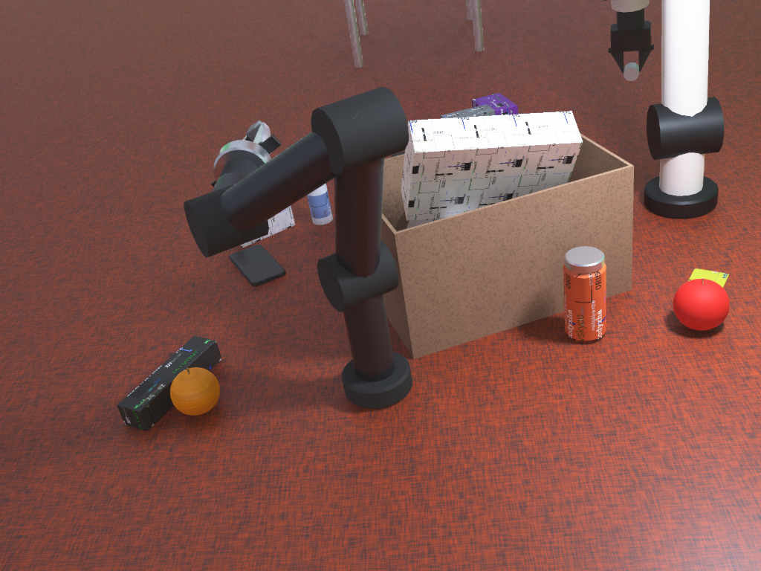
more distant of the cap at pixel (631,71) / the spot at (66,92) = spot at (66,92)
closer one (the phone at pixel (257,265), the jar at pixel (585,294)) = jar
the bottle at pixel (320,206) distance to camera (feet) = 5.5
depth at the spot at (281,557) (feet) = 3.2
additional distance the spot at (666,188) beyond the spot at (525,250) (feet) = 0.9
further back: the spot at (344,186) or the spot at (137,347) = spot at (137,347)
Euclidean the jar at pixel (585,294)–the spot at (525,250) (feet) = 0.4
